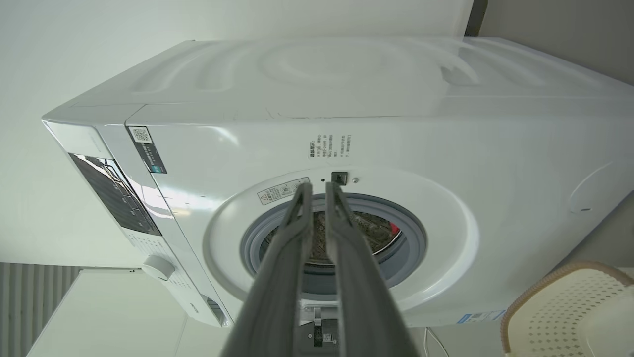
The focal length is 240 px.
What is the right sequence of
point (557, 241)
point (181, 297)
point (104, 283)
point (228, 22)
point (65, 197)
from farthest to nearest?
point (104, 283)
point (65, 197)
point (228, 22)
point (181, 297)
point (557, 241)

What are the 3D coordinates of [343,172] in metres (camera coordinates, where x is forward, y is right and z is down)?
(0.333, 0.038, -0.004)

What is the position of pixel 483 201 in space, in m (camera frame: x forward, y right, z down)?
(0.345, 0.239, 0.037)

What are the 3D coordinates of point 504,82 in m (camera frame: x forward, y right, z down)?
(0.358, 0.282, -0.139)

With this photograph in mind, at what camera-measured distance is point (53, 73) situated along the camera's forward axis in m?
0.780

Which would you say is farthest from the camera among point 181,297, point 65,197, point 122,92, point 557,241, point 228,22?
point 65,197

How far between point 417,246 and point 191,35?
0.834 meters

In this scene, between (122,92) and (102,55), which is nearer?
(122,92)

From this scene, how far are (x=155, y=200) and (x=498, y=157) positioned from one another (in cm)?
45.7

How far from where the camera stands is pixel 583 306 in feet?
1.347

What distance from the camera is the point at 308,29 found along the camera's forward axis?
73.8cm

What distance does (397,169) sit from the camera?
1.005 ft

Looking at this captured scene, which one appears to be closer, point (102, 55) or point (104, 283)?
point (102, 55)

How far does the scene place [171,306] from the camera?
1123 millimetres

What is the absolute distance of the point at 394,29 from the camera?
0.744 meters

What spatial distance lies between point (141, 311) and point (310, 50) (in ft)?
4.406

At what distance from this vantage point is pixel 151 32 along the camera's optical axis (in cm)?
71.5

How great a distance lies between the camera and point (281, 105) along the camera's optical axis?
0.291 metres

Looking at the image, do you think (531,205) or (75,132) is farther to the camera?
(531,205)

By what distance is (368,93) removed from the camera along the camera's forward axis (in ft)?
1.050

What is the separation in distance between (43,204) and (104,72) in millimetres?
745

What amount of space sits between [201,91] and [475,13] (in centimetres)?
82.6

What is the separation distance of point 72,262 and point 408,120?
1.845 metres
